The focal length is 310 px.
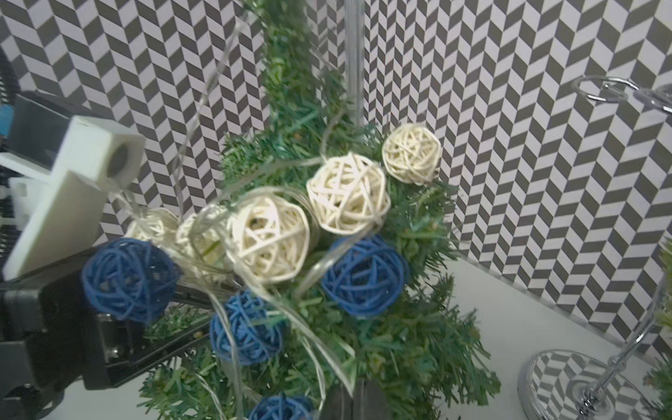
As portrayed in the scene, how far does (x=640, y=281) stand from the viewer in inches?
17.13

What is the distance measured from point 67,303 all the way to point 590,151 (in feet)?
1.86

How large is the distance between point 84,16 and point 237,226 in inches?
21.89

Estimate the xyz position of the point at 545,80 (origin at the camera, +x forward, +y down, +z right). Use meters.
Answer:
(0.460, -0.170, 0.294)

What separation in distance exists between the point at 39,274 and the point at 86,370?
0.06 metres

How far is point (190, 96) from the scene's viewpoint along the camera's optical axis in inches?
22.75

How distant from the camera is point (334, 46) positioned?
75.4 centimetres

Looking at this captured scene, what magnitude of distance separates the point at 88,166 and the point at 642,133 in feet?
1.79

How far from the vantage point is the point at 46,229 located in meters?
0.15

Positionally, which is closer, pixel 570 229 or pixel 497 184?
pixel 570 229

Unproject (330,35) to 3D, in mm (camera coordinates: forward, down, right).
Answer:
(738, -379, -14)

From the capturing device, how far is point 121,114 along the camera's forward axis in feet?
1.70

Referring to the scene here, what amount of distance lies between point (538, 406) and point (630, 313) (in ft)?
0.65

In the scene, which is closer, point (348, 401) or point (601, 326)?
point (348, 401)

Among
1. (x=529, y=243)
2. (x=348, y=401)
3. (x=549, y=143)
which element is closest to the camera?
(x=348, y=401)

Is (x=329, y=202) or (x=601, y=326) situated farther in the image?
(x=601, y=326)

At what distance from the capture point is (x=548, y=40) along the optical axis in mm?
442

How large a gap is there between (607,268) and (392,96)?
1.554ft

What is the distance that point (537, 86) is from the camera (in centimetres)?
47.0

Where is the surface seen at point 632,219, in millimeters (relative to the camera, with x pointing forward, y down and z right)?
(419, 11, 379)

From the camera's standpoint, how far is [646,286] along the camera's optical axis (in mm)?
432

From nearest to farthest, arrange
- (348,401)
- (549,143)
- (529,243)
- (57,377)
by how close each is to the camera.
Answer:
(348,401) < (57,377) < (549,143) < (529,243)

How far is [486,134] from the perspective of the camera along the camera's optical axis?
0.56 metres
